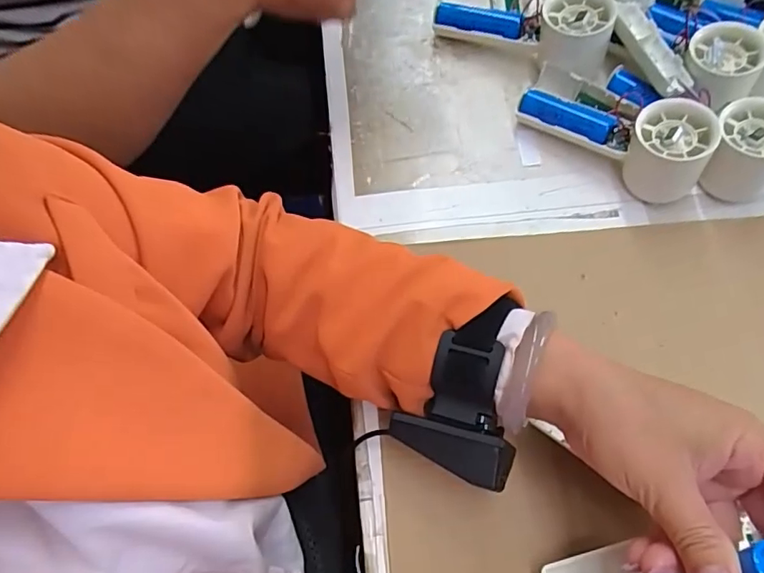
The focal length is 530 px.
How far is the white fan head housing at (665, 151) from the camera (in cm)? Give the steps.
Opposite edges: (669, 98), (669, 203)
Real size ≈ 7.9 cm
Size in the image = 203 - 98 = 105 px
Distance = focal length × real size / size in the image = 530 × 7.9 / 105 = 39.9 cm
